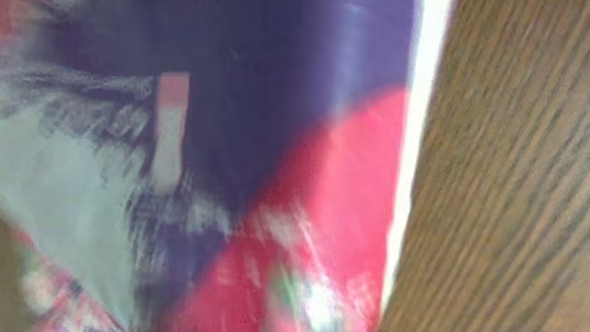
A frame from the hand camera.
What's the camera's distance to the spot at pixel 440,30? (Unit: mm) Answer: 166 mm
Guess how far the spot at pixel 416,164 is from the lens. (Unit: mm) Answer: 174 mm
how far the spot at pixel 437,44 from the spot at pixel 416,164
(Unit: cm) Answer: 4.7 cm
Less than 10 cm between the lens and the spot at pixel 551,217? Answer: nope
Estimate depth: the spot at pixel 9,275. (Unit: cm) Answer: 22.5 cm
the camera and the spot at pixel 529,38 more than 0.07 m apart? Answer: yep
